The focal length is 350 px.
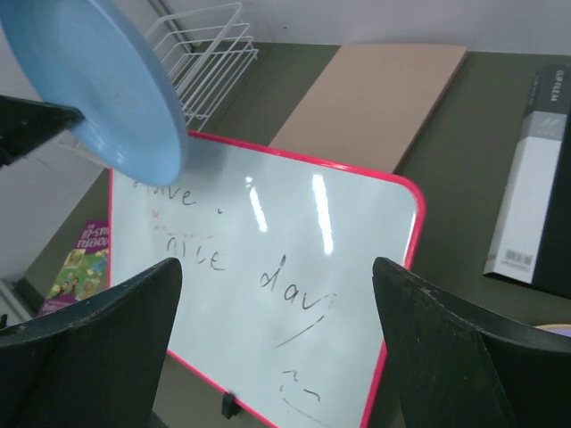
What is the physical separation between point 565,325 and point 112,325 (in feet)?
1.29

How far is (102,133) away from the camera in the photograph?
0.37 meters

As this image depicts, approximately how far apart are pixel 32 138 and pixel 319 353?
356 millimetres

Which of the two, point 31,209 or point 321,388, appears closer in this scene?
point 321,388

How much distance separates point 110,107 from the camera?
0.35 meters

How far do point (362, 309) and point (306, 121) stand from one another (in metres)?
0.40

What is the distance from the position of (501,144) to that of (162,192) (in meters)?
0.45

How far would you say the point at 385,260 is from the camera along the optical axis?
0.448 feet

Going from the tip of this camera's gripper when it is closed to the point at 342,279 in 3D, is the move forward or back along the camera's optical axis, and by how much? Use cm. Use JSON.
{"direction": "forward", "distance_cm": 16.3}

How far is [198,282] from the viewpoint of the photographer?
417 millimetres

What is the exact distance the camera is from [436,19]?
1.760ft

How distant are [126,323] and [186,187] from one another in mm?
326

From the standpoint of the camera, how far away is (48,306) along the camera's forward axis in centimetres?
61.8

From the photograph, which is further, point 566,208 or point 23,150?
point 566,208

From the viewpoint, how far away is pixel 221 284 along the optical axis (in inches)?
15.58

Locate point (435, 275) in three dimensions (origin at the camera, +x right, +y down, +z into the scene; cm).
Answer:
(18.0, 7.1, 41.7)

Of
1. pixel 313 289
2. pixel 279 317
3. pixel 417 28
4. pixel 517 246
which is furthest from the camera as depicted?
pixel 417 28

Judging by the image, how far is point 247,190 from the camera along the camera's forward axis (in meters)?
0.36

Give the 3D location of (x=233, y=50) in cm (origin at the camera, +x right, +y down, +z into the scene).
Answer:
(-12.2, -39.1, 81.5)

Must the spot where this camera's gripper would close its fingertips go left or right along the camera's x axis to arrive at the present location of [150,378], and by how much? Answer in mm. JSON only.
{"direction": "left", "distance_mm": 40}

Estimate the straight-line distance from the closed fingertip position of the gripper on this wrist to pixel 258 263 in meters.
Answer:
0.22

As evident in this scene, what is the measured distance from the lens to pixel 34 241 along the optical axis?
794 millimetres

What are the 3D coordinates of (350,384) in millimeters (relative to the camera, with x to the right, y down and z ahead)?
(60, 155, 321)

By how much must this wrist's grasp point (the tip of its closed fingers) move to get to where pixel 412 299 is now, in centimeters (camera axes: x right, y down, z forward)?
(4.2, 0.4, -4.5)

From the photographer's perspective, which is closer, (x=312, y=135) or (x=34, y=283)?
(x=312, y=135)

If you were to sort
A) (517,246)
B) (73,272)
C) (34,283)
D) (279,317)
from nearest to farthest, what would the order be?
(279,317)
(517,246)
(73,272)
(34,283)

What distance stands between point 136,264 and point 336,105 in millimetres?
407
